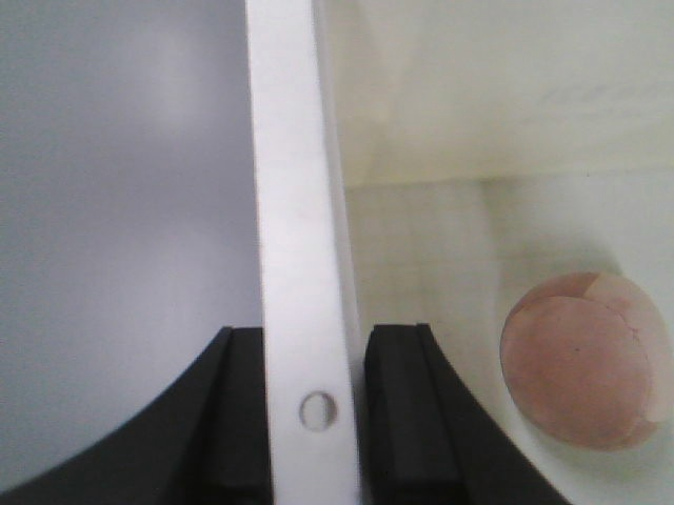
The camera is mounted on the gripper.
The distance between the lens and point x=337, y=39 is 18.8 cm.
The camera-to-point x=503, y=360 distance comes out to 29.0 cm.
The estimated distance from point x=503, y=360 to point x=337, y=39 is 19.8 cm.
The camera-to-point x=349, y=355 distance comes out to 8.5 cm.
